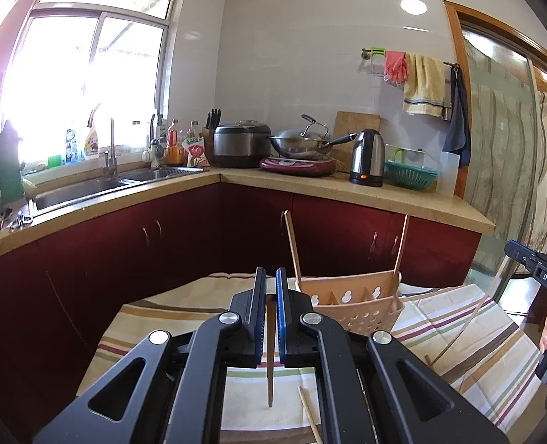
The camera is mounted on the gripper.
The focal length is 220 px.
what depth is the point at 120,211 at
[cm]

55.9 cm.

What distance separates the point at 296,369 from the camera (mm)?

307 mm.

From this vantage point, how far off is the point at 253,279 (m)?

0.572 m.

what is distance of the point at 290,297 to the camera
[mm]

92 mm.

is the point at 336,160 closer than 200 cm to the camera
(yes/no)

Yes.

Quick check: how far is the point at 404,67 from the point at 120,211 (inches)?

54.7 in.

